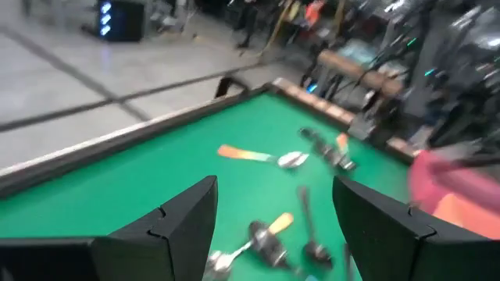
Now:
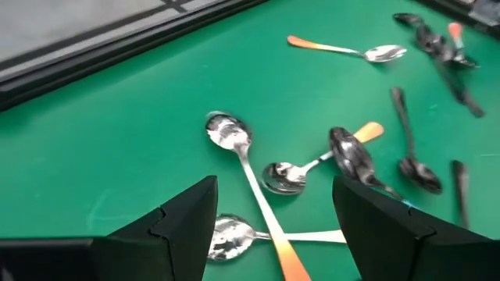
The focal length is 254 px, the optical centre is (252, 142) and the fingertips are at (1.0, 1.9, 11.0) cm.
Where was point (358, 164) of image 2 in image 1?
[271, 250]
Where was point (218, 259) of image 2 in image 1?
out of view
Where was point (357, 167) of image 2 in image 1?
[270, 253]
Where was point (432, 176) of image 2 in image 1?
[328, 255]
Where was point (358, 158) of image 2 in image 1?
[271, 246]
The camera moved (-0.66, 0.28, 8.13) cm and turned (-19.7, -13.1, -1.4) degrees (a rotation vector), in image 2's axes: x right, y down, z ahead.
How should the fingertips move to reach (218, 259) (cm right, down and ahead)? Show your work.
Same point in image 1: out of view, so can't triangulate
Estimated depth: about 17.8 cm
Right of the camera = (x - centre x) * depth / focal length = (218 - 252) * 17.8 / 254 = -2.4 cm
Down from the camera = (y - centre y) * depth / focal length = (259 - 142) * 17.8 / 254 = 8.2 cm
From the fingertips = (right, down, depth) - fingertips = (-2.4, 8.2, 17.8) - (1.0, 1.9, 11.0) = (-3.4, 6.3, 6.8) cm
Between the fingers? no
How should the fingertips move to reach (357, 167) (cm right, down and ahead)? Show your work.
Same point in image 1: (270, 253)
Lens distortion: small
With the camera's turn undone = (270, 253) rotated by (19.7, 13.1, 1.4) degrees = (325, 162)
Parallax in x = 325 - 357 = -32 px
Pixels from centre = 325 - 252 = 73 px
Depth = (focal length * move right - pixels from centre * move ahead) / parallax = (254 * (-0.66) - 73 * 8.13) / (-32) = (-167.64 - 593.49) / (-32) = -761.13 / (-32) = 23.8 cm
Right of the camera = (x - centre x) * depth / focal length = (357 - 252) * 23.8 / 254 = 9.8 cm
Down from the camera = (y - centre y) * depth / focal length = (167 - 142) * 23.8 / 254 = 2.3 cm
From the fingertips = (right, down, depth) - fingertips = (9.8, 2.3, 23.8) - (1.0, 1.9, 11.0) = (8.8, 0.4, 12.8) cm
Between the fingers? no
